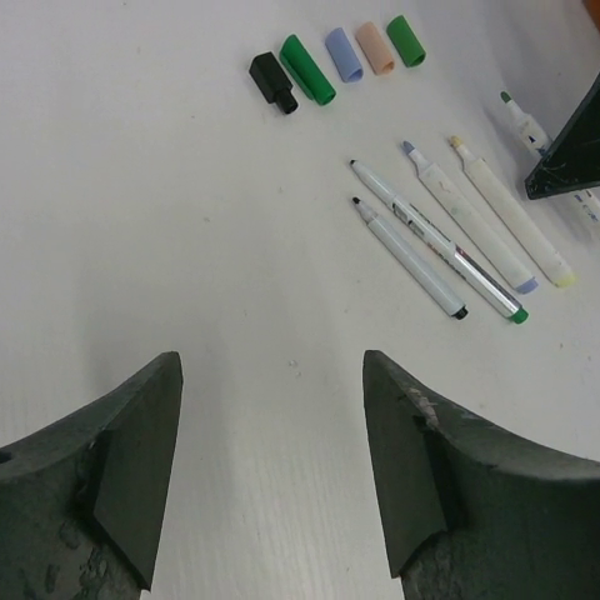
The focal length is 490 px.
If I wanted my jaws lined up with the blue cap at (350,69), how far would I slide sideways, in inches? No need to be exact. right 2 inches
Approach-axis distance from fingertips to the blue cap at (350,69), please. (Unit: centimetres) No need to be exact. 20 centimetres
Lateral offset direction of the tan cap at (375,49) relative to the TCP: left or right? right
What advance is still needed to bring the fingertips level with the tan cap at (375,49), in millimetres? 221 millimetres
